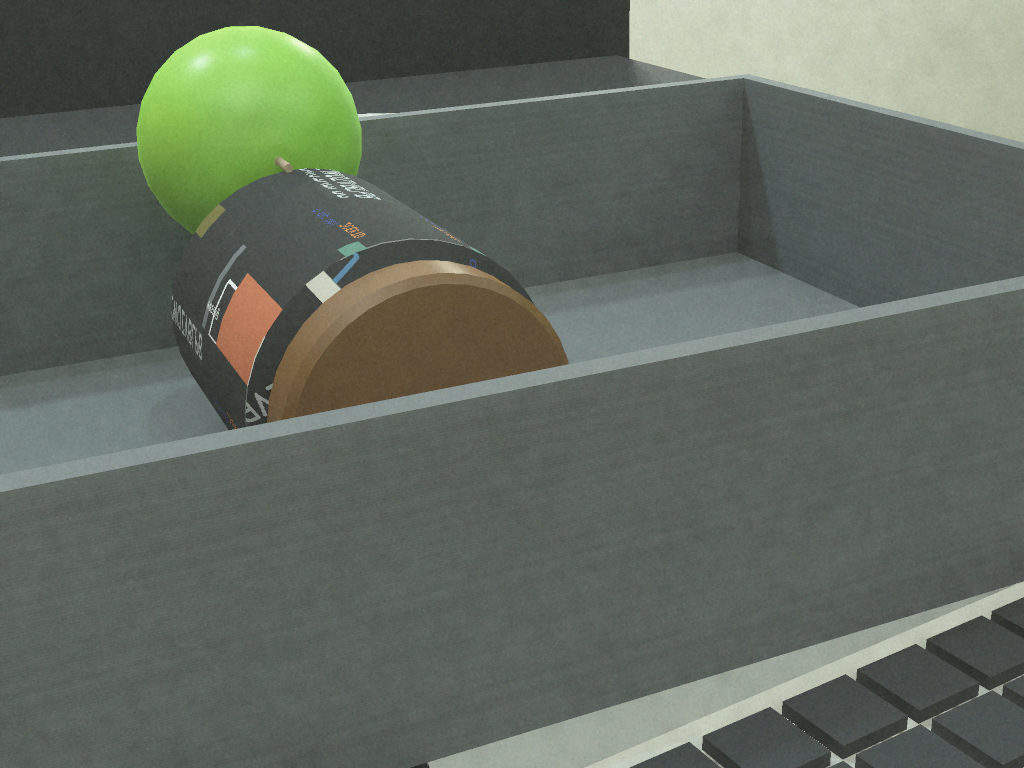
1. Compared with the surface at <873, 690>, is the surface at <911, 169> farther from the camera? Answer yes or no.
Yes
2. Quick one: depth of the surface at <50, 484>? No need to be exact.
22 centimeters
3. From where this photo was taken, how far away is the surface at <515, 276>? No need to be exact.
53 centimeters
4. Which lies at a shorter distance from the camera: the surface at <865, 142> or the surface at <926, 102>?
The surface at <865, 142>
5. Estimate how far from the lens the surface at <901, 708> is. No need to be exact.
26 centimeters
